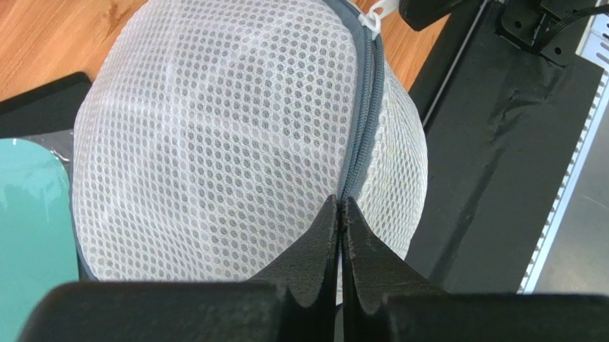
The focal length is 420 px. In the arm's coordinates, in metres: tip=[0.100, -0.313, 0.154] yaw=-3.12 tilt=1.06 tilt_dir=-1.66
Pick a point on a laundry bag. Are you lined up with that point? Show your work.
Laundry bag: at (246, 119)
Where the gripper would land, going straight down: (303, 215)
Offset right in the picture ≈ -0.034 m
Offset up in the picture ≈ 0.033 m
Picture right, in the arm's axes = (cos(yaw), sin(yaw)) = (cos(-3.12), sin(-3.12)) = (-1.000, -0.022)
Picture up, in the arm's axes = (-sin(yaw), cos(yaw)) = (0.022, -1.000)
Move = offset right × picture right + offset up × picture up = -0.034 × (-1.000, -0.022) + 0.033 × (0.022, -1.000) = (0.035, -0.032) m
New position = tip + move = (0.100, -0.313) + (0.035, -0.032) = (0.135, -0.345) m
Length of the move = √(0.035² + (-0.032)²) = 0.047 m
Lined up (within 0.02 m)? 0.047 ≥ 0.02, so no
